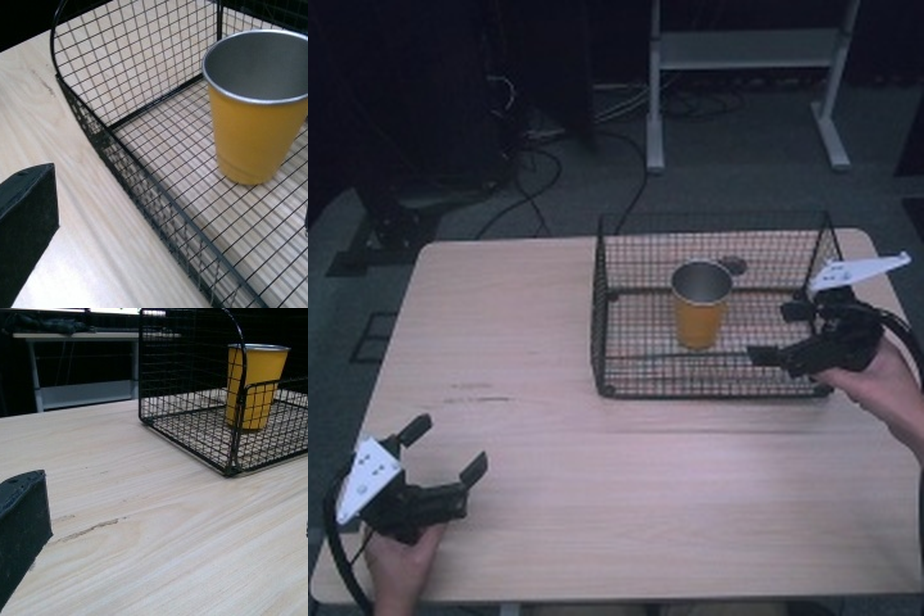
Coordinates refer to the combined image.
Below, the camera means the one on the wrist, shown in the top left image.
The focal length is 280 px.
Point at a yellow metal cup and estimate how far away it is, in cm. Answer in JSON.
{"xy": [266, 108], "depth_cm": 17.0}
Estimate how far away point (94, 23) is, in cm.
51.8
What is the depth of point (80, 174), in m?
0.309
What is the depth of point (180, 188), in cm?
27.7
